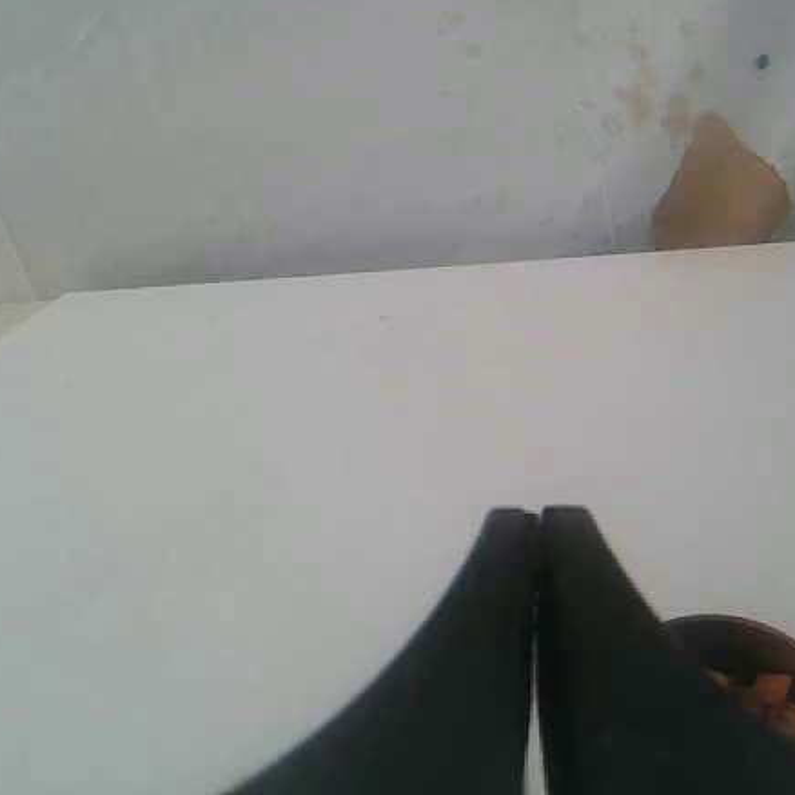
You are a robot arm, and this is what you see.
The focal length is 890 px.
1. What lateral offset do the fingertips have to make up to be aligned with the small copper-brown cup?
Right: 0.064 meters.
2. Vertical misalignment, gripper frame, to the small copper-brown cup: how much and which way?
Down: 0.117 meters.
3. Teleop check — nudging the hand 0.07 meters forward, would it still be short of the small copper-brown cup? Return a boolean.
True
